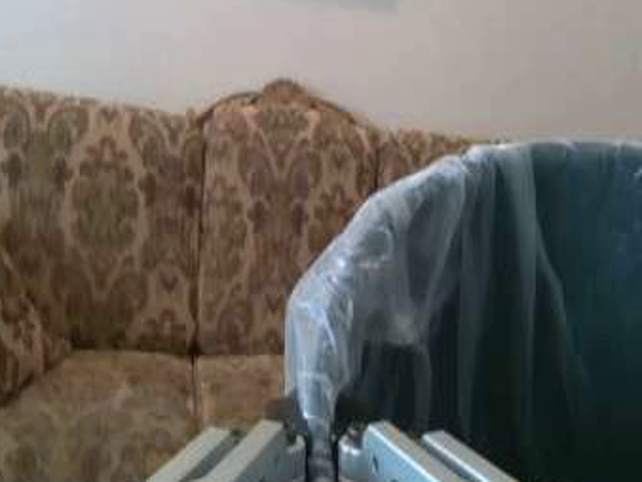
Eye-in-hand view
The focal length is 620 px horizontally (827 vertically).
1. From the camera, how far is the spot at column 363, row 300? A rough figure will do.
~0.3 m.
2. What depth does the camera see the spot at column 585, row 4 at? A rough figure will do.
~2.3 m.
3. Guess how far the spot at column 359, row 44 is from the lens. A rough figure will do.
~2.2 m.
4. Work out how far the spot at column 392, row 29 is from the camera's viewpoint. A rough figure will do.
~2.2 m.
5. Which object lies further away from the lens, the spot at column 606, row 105 or the spot at column 206, row 370?
The spot at column 606, row 105.
6. What's the camera depth reading for the spot at column 635, row 240? A rough figure will do.
~0.3 m.
